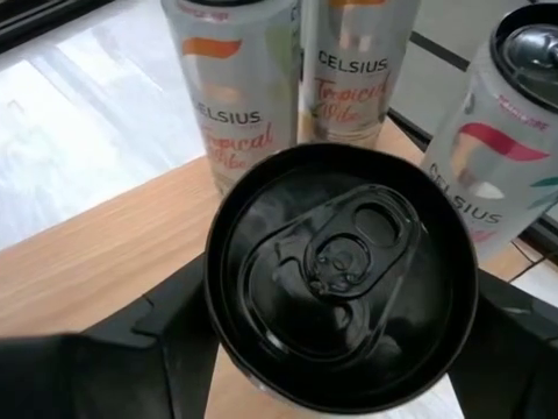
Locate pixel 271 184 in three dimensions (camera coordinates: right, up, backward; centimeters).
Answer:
(-0.2, 0.6, -9.2)

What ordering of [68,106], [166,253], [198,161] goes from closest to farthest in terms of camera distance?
[166,253] < [198,161] < [68,106]

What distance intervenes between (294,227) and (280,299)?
0.054ft

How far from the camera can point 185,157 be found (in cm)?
34.8

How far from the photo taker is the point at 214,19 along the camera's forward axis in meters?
0.143

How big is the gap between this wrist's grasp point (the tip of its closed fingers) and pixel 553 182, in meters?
0.096

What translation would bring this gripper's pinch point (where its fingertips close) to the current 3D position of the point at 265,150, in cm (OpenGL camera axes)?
(-2.2, 4.9, -8.9)

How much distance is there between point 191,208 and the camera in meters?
0.271

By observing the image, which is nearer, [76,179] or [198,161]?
[198,161]

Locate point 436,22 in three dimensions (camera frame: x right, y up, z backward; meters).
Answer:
(0.723, 0.855, -1.673)

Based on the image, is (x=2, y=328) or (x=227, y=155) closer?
(x=227, y=155)

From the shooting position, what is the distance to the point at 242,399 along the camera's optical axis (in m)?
0.215

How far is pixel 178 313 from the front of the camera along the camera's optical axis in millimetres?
69

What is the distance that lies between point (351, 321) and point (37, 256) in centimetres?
25.2

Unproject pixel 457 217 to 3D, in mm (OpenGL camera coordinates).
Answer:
(41, -2, -84)

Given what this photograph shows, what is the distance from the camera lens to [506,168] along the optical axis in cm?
13.6

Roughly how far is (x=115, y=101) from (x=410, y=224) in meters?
0.375

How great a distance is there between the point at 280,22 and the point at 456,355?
0.132 m

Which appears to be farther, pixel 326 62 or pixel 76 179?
pixel 76 179

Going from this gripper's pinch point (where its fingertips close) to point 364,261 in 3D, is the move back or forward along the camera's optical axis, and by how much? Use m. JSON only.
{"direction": "back", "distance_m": 0.026}

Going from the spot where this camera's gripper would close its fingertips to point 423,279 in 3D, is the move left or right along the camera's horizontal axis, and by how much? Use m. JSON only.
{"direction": "right", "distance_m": 0.018}

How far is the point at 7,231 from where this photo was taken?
31.8cm

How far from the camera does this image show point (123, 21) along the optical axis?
0.445 metres

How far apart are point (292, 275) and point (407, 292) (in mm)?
26

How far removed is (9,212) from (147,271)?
6.55 inches

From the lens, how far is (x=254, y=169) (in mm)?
89

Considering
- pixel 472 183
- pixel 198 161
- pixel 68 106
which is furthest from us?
pixel 68 106
